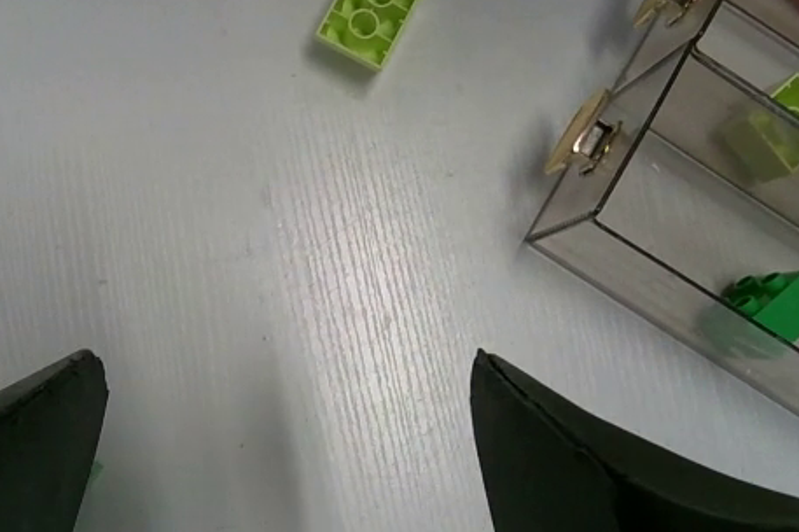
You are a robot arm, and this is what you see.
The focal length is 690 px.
On which side should I place a label so it stays clear of the small green brick at column 787, row 303, right or left? Answer in JSON.
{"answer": "left"}
If the arm must approach the lime-green brick at column 368, row 18 from the side without crossing over the small green brick at column 787, row 303 in the image, should it come from the left or right? Answer in JSON.
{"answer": "left"}
